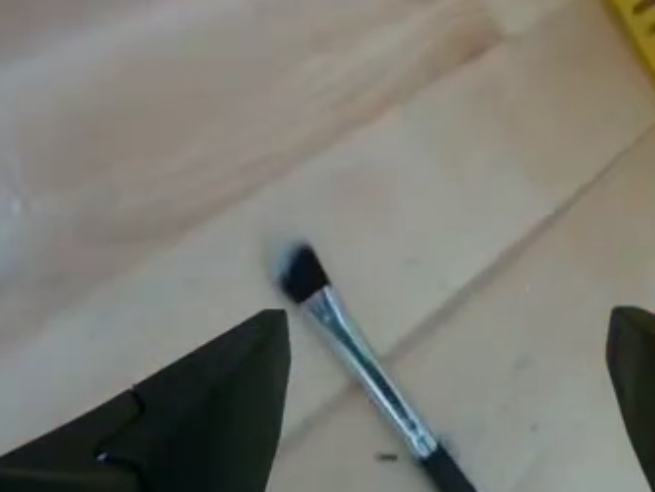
Tell me whether the hand should shift up or down, as the wrist camera sees it, to point at the thin dark-handled brush at pixel column 382, row 398. -> down
In the approach direction, what's the distance between the fingertips and the thin dark-handled brush at pixel column 382, row 398? Report lengths in centimeters. -> 2.4
Operator check: the thin dark-handled brush at pixel column 382, row 398 left or right of TCP? -> left
